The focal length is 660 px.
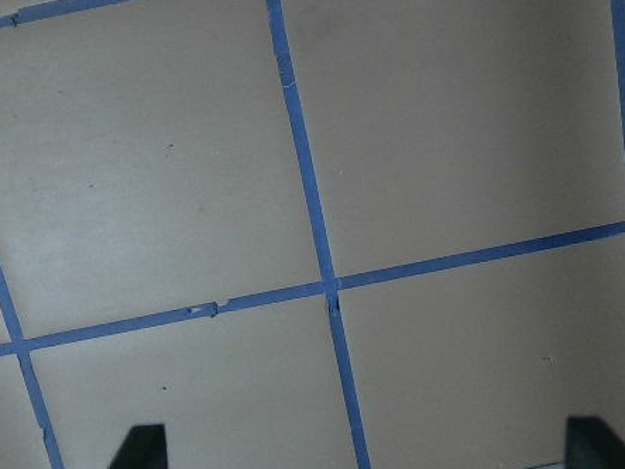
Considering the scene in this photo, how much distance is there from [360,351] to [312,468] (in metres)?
0.111

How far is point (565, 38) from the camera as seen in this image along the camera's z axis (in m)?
0.459

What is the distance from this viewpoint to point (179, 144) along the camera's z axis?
47.7 centimetres

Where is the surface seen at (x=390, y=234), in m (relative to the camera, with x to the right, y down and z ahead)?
(0.059, 0.000, 0.498)

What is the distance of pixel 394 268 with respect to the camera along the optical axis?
50.5 centimetres

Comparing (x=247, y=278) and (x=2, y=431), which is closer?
(x=247, y=278)

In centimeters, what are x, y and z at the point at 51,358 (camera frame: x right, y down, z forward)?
(-20.5, 9.7, 52.2)

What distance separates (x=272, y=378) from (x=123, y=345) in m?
0.120

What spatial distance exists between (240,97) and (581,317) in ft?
1.030

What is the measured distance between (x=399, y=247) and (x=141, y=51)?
0.778 ft

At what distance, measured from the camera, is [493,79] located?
18.37 inches

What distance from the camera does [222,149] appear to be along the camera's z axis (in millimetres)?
478

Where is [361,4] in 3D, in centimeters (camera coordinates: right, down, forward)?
(3.5, -16.1, 45.1)

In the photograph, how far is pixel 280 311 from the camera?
51.3cm

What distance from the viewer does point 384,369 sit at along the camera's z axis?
0.528m

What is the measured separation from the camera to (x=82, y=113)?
470mm

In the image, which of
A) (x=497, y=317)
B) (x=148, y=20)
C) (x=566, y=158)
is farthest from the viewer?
(x=497, y=317)

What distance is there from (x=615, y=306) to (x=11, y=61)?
19.20 inches

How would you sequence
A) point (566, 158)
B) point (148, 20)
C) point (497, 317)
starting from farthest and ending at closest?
1. point (497, 317)
2. point (566, 158)
3. point (148, 20)

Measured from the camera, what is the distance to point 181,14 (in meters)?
0.452

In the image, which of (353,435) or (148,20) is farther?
(353,435)

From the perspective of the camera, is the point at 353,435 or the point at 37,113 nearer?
the point at 37,113

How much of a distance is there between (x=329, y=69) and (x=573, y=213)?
213mm
